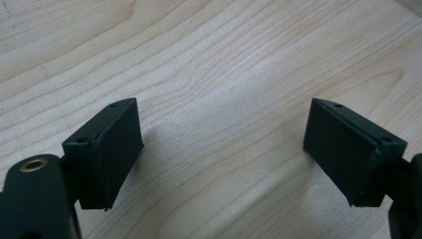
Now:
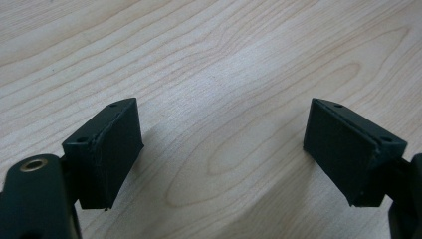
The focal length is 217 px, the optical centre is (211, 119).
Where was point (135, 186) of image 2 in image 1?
moved
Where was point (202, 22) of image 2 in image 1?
[173, 57]
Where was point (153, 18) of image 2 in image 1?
[120, 51]
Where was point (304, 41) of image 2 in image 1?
[283, 83]
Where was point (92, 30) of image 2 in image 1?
[52, 62]
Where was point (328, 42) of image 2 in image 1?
[311, 85]
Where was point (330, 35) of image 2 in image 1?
[314, 77]
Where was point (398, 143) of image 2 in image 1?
on the gripper
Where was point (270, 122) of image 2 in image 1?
[234, 183]
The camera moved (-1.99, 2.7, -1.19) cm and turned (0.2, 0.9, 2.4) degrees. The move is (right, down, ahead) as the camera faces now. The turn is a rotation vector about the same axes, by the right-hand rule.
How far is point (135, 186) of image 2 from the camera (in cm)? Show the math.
Match in image 1: it moved, so can't triangulate
Depth ≈ 9.6 cm
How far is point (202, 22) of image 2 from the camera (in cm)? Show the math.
Match in image 1: (173, 57)
Lens distortion: small
With the camera's turn undone = (173, 57) rotated by (-0.2, -0.9, -2.4) degrees = (167, 59)
Parallax in y = 59 - 22 = 37 px
Pixels from centre = 59 - 119 = -60 px
Depth = (focal length × move down - pixels from centre × move ahead) / parallax = (217 × 2.7 - (-60) × (-1.19)) / 37 = (585.9 - 71.4) / 37 = 514.5 / 37 = 13.9 cm
